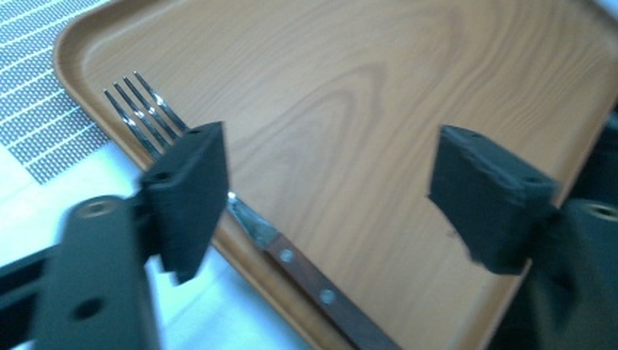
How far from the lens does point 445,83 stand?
0.221m

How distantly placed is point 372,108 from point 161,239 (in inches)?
6.08

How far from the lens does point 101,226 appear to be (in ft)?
0.224

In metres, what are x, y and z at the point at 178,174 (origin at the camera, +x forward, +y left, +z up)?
(0.077, 0.032, 0.000)

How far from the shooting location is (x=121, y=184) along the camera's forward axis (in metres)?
0.155

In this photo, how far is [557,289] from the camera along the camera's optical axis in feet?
0.223

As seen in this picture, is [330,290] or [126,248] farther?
[330,290]

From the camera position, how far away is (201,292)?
0.147m

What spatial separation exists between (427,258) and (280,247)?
83 millimetres

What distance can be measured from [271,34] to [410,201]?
13.5 centimetres

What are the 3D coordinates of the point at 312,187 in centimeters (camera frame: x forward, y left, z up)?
(17.3, -0.2, -0.7)

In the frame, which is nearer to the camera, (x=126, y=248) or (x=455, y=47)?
(x=126, y=248)

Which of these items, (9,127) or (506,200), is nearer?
(506,200)

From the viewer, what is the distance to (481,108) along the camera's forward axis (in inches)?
8.71

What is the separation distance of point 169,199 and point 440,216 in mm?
158

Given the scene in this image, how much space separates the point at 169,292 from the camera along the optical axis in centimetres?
14.4

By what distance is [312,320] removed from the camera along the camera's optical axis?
0.150 metres
